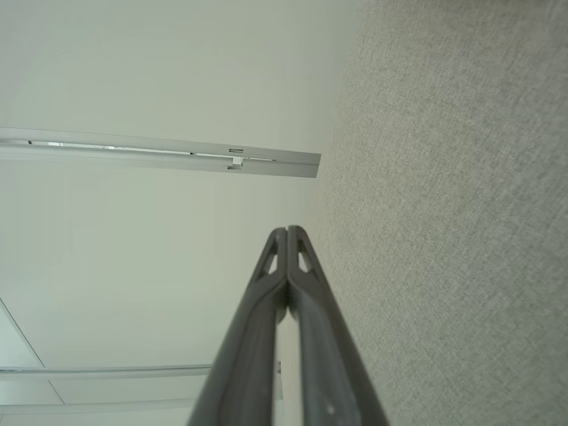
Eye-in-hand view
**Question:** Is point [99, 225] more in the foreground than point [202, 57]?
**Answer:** no

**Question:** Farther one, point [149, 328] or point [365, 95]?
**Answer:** point [149, 328]

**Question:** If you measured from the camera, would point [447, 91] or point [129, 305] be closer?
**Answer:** point [447, 91]

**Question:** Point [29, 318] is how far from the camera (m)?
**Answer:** 0.978 meters

